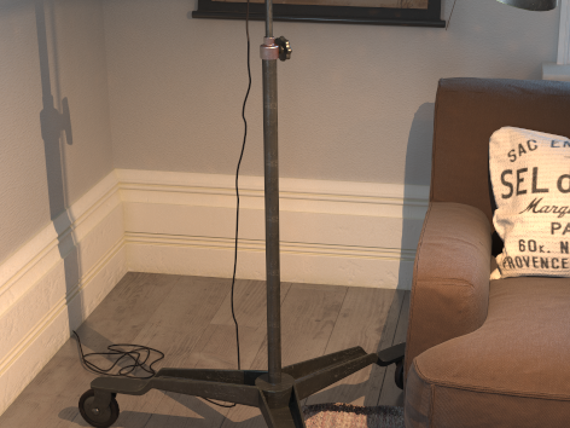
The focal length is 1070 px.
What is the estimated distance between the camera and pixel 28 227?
3.03 m

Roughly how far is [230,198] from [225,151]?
0.16 metres

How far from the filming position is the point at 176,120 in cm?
353

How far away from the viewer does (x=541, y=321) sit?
2.30 meters

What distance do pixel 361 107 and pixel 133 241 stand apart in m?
0.91

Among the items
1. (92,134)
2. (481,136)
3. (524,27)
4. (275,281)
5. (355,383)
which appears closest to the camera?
(275,281)

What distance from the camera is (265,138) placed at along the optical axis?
7.68ft

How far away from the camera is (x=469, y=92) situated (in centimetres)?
272

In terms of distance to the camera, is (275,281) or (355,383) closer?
(275,281)

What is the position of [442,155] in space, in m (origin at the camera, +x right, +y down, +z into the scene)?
(0.41, -0.15, 2.75)

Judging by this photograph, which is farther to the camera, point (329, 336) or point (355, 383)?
point (329, 336)

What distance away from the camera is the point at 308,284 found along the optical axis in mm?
3581

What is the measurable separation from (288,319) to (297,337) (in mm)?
128

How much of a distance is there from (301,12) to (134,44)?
57 centimetres

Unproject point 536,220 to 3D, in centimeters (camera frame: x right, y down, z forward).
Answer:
(60, 2, 252)

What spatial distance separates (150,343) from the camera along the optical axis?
3.20m

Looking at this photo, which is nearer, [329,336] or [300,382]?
[300,382]

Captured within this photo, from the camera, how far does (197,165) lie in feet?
11.7

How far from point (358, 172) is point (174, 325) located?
76 centimetres

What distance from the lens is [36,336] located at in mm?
3035

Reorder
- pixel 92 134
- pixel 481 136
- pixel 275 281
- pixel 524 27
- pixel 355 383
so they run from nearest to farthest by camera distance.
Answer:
pixel 275 281 → pixel 481 136 → pixel 355 383 → pixel 524 27 → pixel 92 134

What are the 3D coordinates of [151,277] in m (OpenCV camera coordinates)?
(-0.45, 0.21, 3.66)

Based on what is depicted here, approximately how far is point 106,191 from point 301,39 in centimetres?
80
